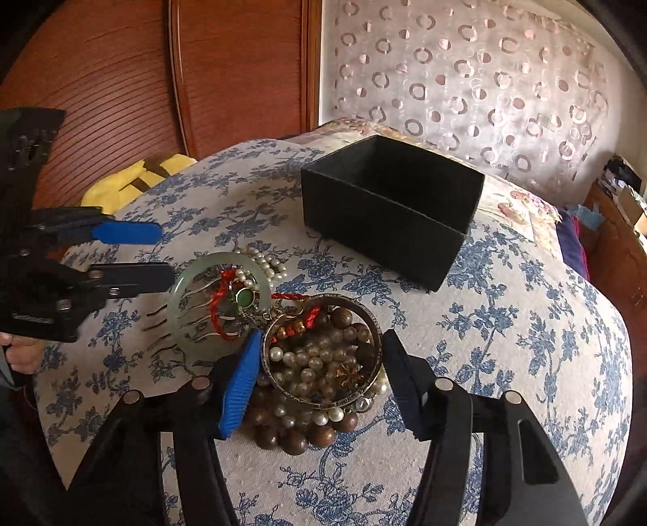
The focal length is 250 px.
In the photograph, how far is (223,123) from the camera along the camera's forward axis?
0.803 meters

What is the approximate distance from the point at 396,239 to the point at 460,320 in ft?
0.241

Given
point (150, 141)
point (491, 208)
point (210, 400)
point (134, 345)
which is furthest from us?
point (491, 208)

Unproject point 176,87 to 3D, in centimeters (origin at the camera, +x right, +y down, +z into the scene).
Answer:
(-48.5, -61.7, 54.5)

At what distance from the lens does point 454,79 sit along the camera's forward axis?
120.8 cm

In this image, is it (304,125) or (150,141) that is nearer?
(150,141)

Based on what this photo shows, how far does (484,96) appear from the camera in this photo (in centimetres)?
116.9

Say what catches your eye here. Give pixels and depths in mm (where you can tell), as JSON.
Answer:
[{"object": "metal bangle", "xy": [324, 352]}, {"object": "blue-flowered bedspread", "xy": [506, 332], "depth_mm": 146}, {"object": "green stone", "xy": [244, 298], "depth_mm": 138}, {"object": "black box", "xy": [388, 211], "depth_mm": 151}]

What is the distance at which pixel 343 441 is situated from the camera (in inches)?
4.23

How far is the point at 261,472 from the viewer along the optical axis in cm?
9.4

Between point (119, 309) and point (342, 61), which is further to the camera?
point (342, 61)

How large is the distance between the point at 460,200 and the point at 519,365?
6.46 inches

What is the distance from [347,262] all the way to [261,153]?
0.256 meters

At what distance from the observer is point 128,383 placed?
11.7 cm

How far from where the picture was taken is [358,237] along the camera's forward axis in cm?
18.4

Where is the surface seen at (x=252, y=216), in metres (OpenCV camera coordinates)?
(-0.067, -0.054, 0.229)

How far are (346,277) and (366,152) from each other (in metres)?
0.144

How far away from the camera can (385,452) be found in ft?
0.335
